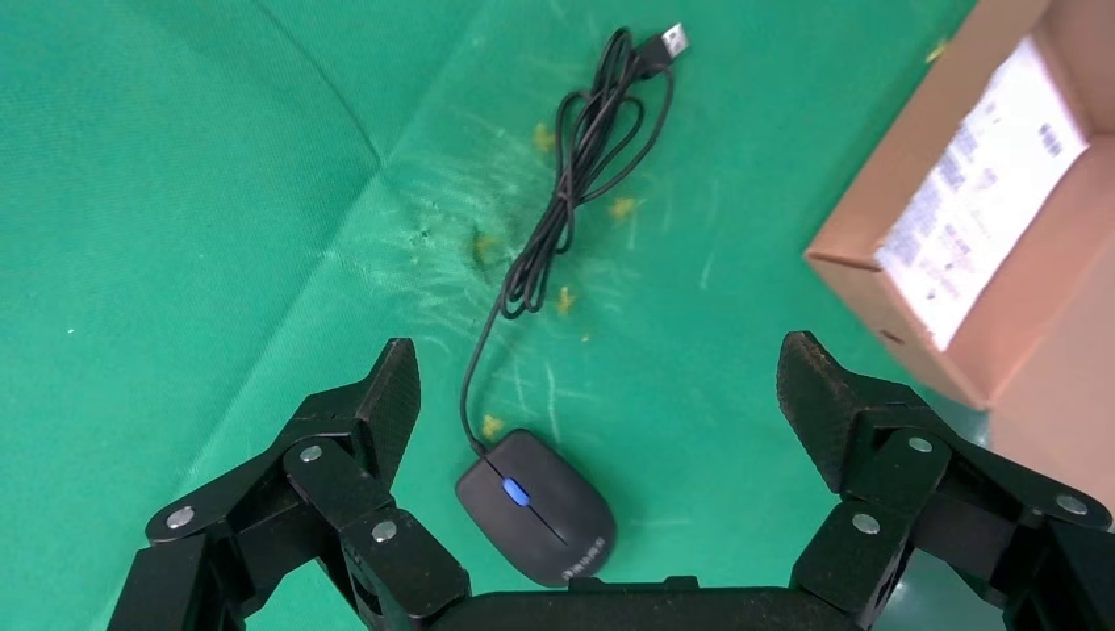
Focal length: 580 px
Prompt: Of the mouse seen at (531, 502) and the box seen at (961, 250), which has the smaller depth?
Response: mouse

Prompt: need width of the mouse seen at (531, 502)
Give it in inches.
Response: 2.3

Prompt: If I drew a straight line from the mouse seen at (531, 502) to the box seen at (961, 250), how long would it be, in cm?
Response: 36.0

